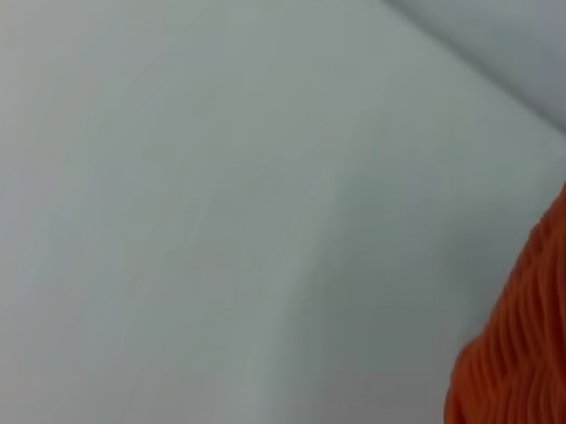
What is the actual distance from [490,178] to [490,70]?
0.199ft

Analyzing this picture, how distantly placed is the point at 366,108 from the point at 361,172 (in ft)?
0.104

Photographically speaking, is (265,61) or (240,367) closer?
(240,367)

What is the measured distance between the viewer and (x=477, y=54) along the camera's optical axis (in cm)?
44.4

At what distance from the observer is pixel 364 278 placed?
1.174 ft

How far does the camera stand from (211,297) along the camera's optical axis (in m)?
0.323

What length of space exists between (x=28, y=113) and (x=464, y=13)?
19.8 cm

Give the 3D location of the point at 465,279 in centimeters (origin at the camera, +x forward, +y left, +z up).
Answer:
(38.2, -7.1, -2.6)

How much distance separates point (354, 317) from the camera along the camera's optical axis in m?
0.348

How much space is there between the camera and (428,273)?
0.374 metres

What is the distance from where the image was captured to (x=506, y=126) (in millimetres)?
436

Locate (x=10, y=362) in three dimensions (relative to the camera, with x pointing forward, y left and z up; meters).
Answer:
(0.282, 0.076, -0.043)

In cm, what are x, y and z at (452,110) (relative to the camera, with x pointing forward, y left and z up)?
(42.4, -7.2, 4.4)

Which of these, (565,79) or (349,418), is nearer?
(349,418)

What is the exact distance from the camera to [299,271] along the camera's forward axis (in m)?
0.345

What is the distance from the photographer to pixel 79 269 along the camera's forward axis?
0.305m

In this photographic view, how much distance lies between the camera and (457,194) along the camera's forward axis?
1.317ft

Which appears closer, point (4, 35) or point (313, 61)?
point (4, 35)

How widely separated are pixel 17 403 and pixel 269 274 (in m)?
0.097

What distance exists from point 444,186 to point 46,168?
163 millimetres

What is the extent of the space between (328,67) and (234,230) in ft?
0.307
